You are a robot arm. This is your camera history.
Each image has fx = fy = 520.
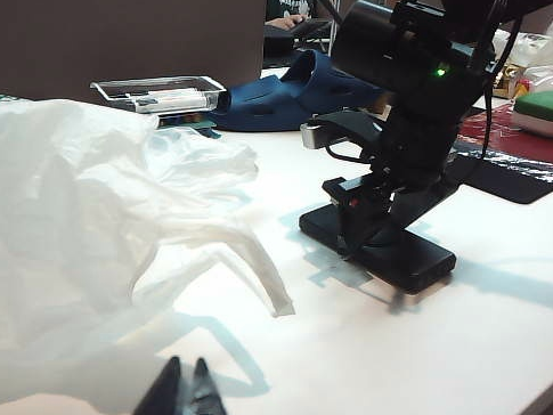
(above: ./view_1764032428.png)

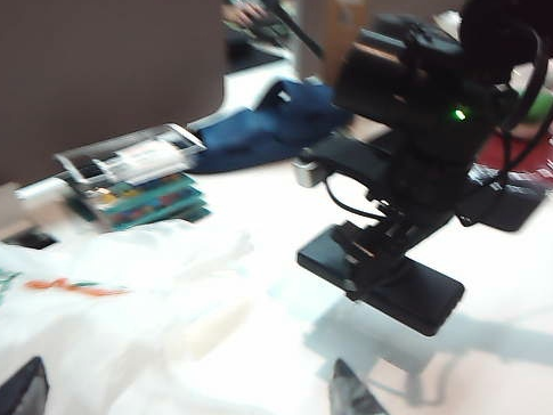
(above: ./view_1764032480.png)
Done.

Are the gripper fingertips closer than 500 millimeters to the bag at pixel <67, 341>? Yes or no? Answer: Yes
